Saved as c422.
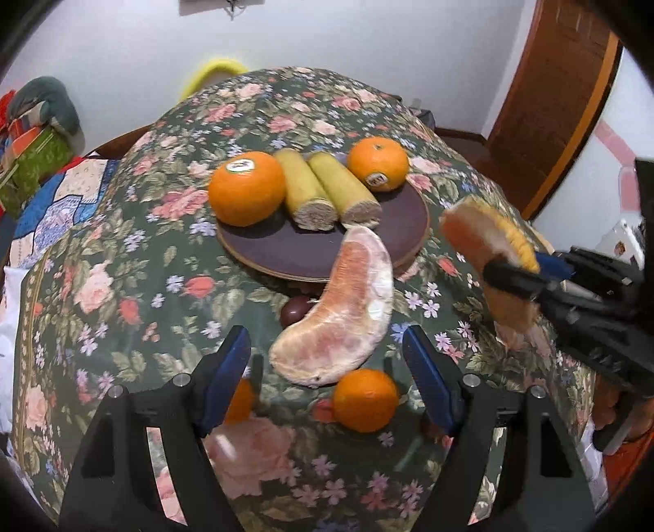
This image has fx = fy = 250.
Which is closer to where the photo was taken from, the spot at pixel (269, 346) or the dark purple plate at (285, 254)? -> the spot at pixel (269, 346)
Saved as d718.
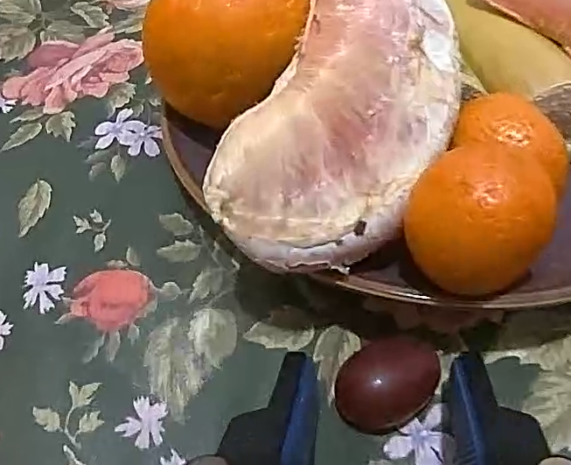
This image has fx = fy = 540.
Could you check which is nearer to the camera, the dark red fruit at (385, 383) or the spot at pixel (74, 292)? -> the dark red fruit at (385, 383)
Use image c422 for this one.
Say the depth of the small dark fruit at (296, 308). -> 16.0 cm
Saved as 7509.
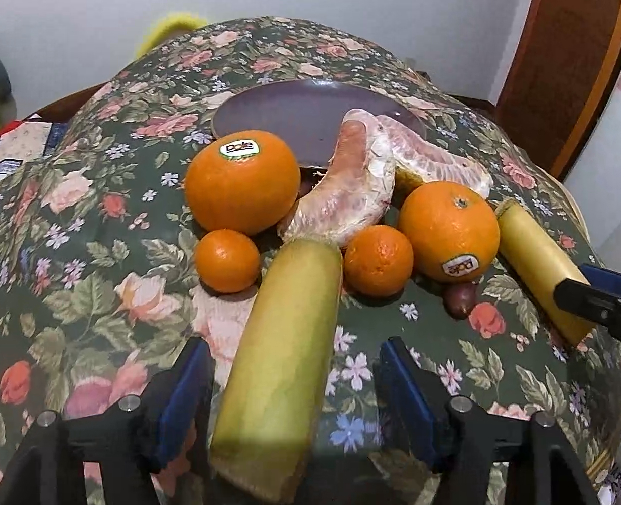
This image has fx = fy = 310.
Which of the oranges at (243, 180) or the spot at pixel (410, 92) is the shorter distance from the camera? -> the oranges at (243, 180)
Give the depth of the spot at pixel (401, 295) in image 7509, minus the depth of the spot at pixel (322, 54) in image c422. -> -84.8 cm
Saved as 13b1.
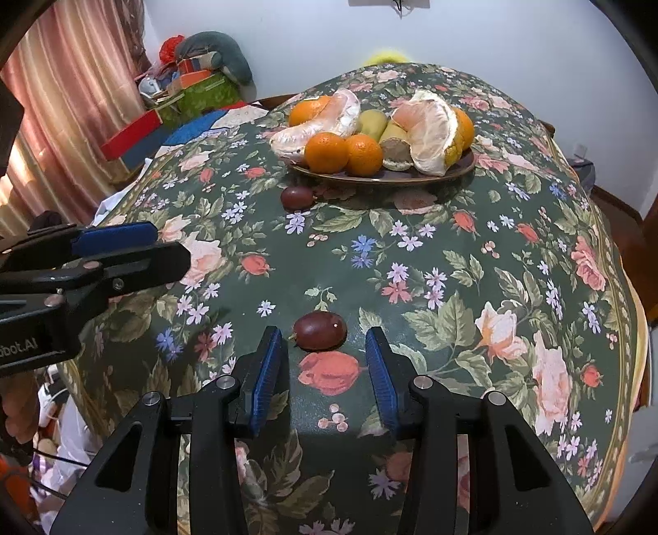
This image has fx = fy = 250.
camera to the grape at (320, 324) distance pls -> 12.2 cm
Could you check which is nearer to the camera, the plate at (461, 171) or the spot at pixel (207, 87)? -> the plate at (461, 171)
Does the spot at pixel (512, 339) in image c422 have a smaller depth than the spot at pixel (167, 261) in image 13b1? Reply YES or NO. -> NO
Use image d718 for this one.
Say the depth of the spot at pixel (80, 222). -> 15.3 cm
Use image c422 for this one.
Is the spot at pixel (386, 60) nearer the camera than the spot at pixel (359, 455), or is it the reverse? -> the spot at pixel (359, 455)
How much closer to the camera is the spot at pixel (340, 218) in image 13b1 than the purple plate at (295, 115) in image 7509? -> 8.9 cm
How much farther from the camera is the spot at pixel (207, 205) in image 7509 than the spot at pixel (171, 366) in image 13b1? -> 2.8 cm
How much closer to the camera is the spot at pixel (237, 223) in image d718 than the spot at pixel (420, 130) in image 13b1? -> 6.7 cm
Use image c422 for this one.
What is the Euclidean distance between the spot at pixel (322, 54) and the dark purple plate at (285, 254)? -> 139.0 cm
